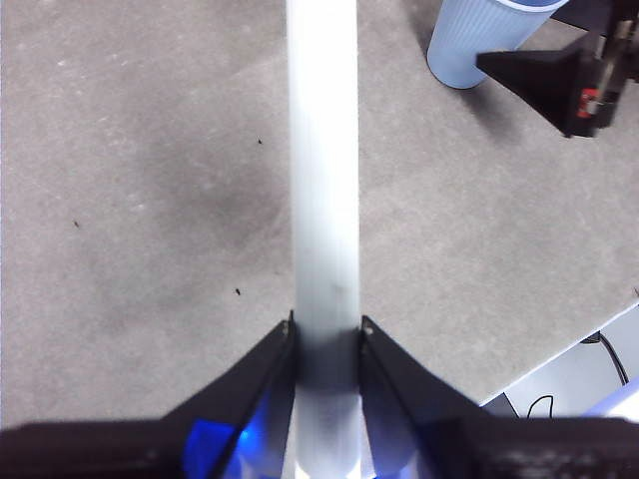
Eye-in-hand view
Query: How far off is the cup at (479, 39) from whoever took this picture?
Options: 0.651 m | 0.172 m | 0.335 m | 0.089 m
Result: 0.335 m
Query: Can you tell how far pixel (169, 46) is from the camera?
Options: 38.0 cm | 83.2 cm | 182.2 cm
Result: 38.0 cm
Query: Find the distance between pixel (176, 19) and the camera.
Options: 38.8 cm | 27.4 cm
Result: 38.8 cm
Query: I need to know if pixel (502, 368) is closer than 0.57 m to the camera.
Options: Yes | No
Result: Yes
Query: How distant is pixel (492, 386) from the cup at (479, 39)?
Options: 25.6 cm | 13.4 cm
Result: 25.6 cm
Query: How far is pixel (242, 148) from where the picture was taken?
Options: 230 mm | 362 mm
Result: 362 mm
